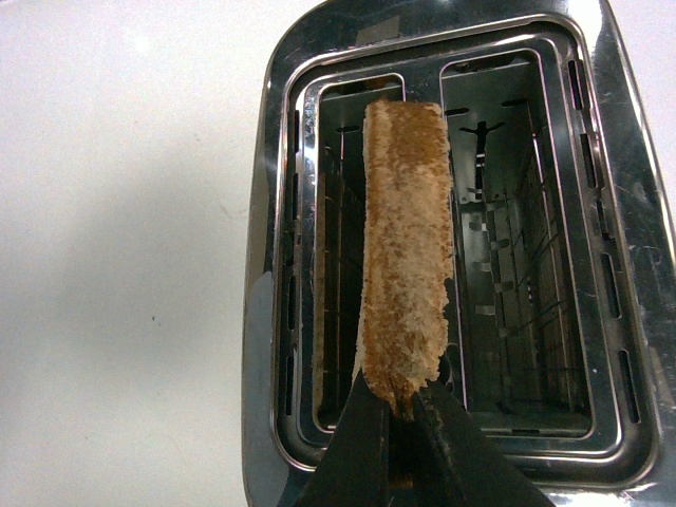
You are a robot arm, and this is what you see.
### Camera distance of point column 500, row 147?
22.4 cm.

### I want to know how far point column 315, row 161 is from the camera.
18.0 cm.

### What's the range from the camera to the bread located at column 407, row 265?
8.9 cm.

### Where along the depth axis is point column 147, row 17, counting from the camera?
51.2 cm.

